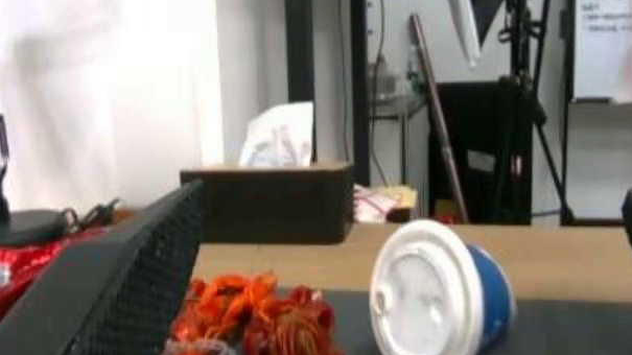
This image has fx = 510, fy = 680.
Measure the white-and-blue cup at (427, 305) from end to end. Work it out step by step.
True span ≈ 11.1 cm
Opposite edges: (381, 353), (482, 250)
Span in pixels = √((482 − 381)² + (353 − 250)²) = 144 px
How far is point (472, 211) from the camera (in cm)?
271.1
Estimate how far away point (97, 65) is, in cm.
84.0
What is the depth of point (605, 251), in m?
0.619
